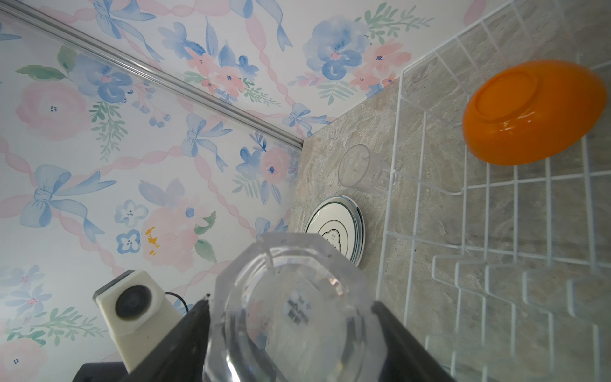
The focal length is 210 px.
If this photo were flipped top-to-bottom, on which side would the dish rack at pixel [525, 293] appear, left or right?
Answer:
Right
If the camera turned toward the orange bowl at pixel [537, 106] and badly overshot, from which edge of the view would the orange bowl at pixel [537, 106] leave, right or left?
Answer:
Left
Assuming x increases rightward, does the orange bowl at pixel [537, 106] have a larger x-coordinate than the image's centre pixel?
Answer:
Yes
